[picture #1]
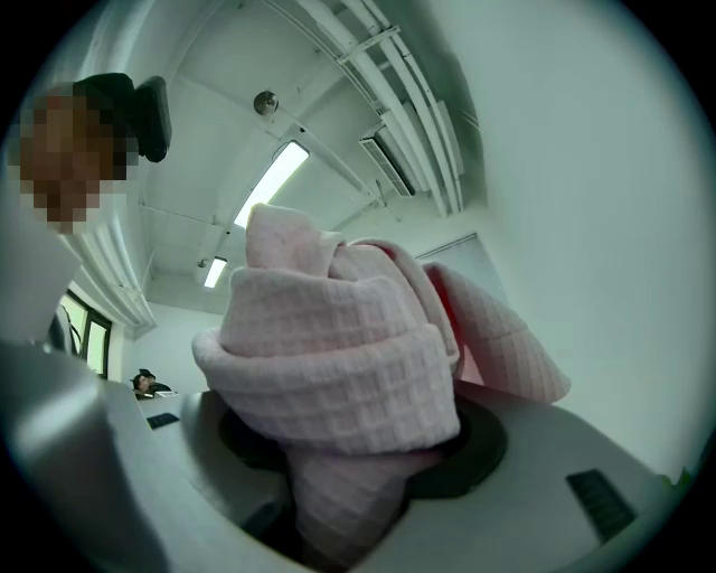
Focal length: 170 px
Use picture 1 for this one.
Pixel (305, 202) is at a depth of 230 cm.
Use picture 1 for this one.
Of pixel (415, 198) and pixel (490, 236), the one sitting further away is pixel (415, 198).
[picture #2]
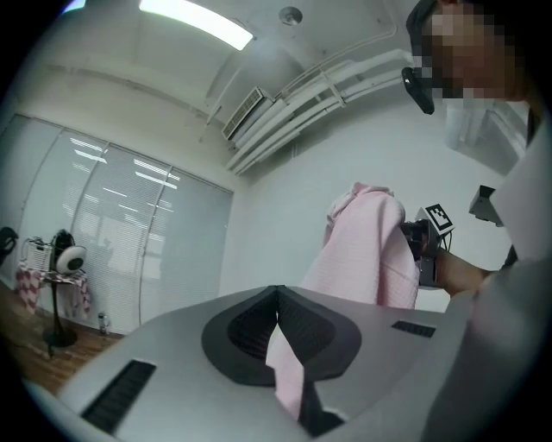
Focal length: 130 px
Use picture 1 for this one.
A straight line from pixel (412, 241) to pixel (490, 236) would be 99 cm long.
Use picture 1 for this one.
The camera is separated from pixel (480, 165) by 127 cm.
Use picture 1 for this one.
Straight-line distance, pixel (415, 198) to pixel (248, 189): 230 cm.
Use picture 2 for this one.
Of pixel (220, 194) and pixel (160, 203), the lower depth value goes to pixel (160, 203).
